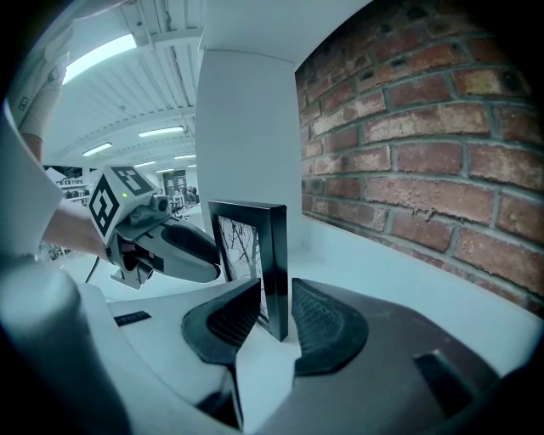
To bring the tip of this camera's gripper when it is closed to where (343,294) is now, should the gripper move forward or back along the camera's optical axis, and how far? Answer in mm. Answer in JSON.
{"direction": "back", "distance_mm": 35}

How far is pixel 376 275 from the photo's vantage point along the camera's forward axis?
158mm

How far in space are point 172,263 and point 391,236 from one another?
1.140ft

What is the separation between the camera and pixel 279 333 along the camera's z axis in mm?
113

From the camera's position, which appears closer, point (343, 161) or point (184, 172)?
point (343, 161)

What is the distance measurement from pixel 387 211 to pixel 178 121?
3951mm

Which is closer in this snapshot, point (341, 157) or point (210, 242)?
point (210, 242)

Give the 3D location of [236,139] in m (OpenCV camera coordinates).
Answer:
(-0.073, -0.153, 0.225)

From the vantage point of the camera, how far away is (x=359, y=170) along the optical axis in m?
0.241

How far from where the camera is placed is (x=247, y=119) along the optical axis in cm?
22.1

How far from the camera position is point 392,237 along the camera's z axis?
0.193 meters

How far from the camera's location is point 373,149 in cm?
20.1

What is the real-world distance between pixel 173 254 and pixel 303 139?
0.467 meters

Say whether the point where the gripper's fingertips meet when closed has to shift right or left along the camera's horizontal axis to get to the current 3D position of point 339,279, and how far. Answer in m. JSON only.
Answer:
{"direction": "right", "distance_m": 0.132}

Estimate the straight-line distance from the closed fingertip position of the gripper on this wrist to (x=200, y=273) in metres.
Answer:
0.079

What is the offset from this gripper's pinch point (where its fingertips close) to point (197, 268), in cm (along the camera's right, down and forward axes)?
(-7.8, 0.4, 1.9)

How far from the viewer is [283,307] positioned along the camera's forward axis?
10.4cm

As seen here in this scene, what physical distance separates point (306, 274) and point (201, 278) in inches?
7.38

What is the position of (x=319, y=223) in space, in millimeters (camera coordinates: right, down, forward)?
(99, 12, 271)

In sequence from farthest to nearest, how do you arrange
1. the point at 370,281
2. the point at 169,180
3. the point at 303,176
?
1. the point at 169,180
2. the point at 303,176
3. the point at 370,281

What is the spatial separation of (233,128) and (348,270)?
13.71 inches

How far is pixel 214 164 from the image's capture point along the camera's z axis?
22.1 cm

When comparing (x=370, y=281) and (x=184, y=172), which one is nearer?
(x=370, y=281)

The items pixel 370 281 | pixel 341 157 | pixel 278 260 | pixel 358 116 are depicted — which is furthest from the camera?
pixel 341 157

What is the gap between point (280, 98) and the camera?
0.232 meters

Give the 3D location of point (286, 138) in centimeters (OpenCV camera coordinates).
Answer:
(3.0, -17.7, 26.1)

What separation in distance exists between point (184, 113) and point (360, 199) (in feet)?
11.926
